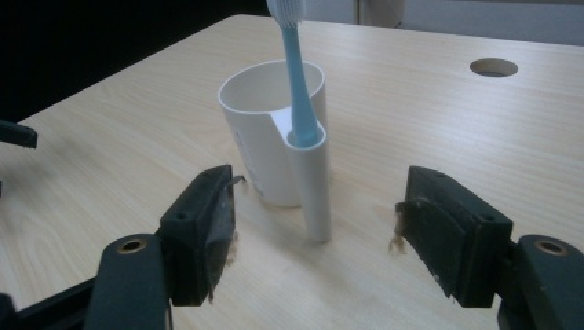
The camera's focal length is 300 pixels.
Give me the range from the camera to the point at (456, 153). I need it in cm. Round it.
27
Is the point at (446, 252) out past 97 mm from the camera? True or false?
false
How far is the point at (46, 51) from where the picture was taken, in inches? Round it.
22
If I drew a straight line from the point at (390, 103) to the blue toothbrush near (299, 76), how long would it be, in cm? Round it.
23
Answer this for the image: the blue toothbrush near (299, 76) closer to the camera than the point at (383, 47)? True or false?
true
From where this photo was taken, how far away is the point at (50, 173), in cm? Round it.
34
